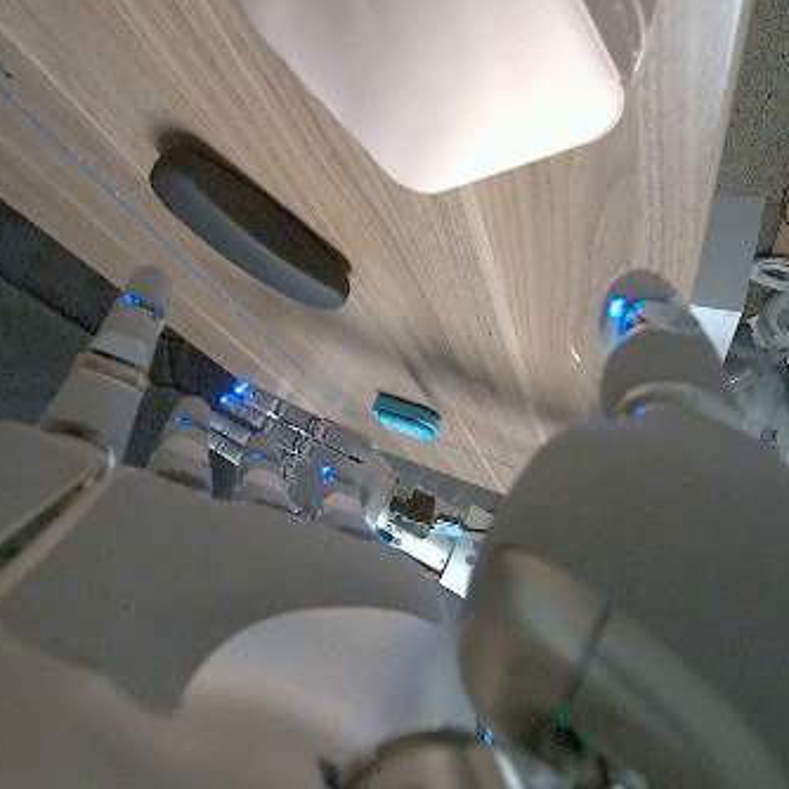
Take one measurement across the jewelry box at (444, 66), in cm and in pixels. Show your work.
True size ~ 11.1 cm
Edges: (291, 66), (636, 66)
Size in the image = 636 - 291 = 345 px
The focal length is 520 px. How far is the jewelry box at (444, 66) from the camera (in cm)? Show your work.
Depth = focal length * true size / size in the image = 520 * 11.1 / 345 = 16.7 cm
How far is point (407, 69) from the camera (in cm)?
16.8
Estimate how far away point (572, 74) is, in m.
0.146
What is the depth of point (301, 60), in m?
0.183
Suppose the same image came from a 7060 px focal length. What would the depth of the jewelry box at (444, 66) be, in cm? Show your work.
Depth = focal length * true size / size in the image = 7060 * 11.1 / 345 = 227.1 cm
